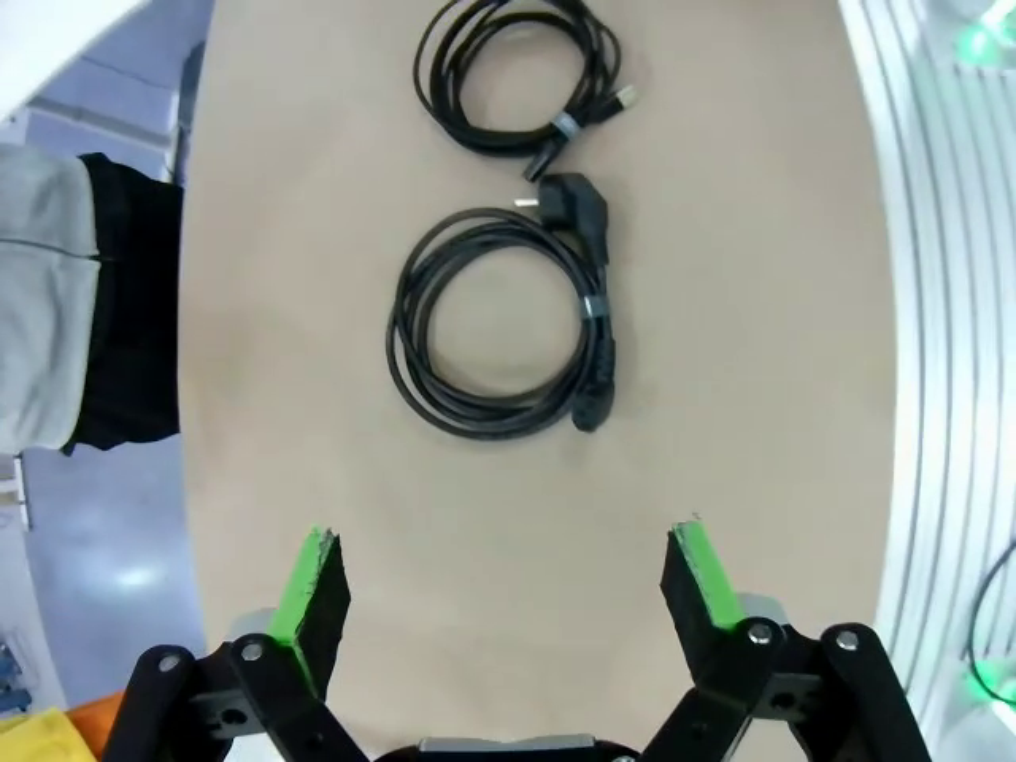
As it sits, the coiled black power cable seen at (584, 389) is 2 centimeters tall.
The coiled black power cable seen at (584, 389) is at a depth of 36 centimeters.
